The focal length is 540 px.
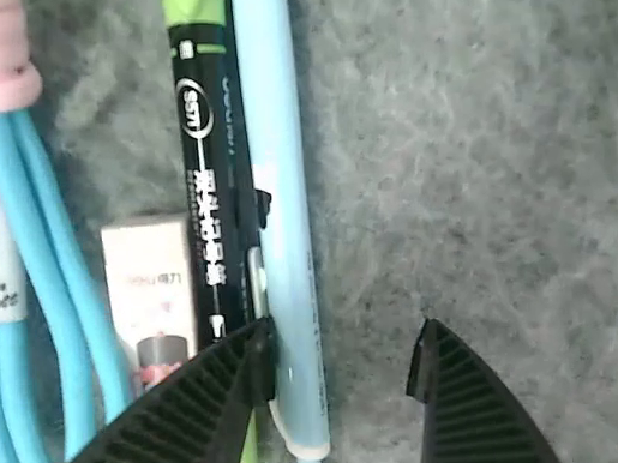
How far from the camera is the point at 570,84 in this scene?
0.12 m

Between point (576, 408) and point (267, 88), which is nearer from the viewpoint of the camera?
point (267, 88)

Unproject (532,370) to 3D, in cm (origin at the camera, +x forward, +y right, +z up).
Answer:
(13.0, 5.4, -3.4)

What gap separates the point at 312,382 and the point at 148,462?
4.2cm

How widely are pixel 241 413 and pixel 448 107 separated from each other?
7.8cm

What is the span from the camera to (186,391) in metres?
0.10

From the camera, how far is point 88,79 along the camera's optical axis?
11.2 cm

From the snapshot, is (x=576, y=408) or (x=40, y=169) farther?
(x=576, y=408)

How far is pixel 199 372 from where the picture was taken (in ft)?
0.34

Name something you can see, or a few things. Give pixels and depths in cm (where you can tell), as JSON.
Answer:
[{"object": "looped turquoise cord", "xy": [48, 263]}, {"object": "small pink boxed eraser", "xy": [148, 287], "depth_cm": 10.6}, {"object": "light blue pen", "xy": [280, 202], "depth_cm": 11.0}]

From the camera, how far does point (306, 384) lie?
117mm

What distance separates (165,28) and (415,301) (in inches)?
3.15

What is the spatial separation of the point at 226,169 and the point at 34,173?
3.8cm

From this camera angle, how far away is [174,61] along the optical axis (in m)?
0.11

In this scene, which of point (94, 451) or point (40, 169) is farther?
point (40, 169)

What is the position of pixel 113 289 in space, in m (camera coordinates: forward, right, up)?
(0.105, -0.038, -0.011)

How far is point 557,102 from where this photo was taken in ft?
0.40

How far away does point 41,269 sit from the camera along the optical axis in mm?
109
